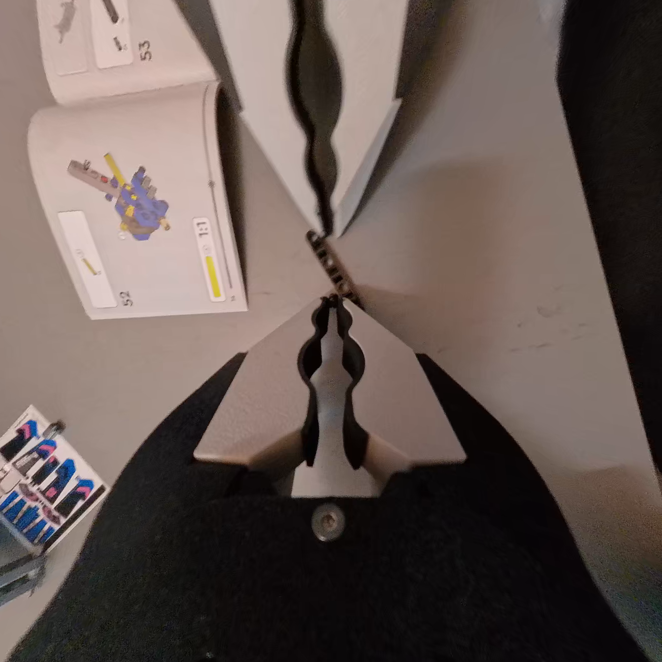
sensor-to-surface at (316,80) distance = 5.9 inches
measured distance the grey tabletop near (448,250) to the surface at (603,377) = 4.2 inches
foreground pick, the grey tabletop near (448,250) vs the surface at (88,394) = the grey tabletop near (448,250)
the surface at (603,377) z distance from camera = 5.9 inches
